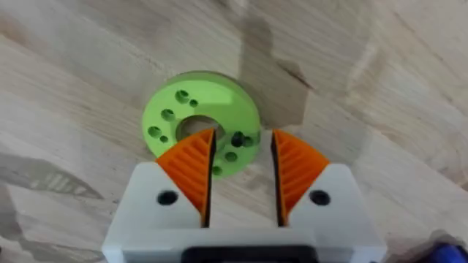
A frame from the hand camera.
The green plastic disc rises 0.8 in from the work surface.
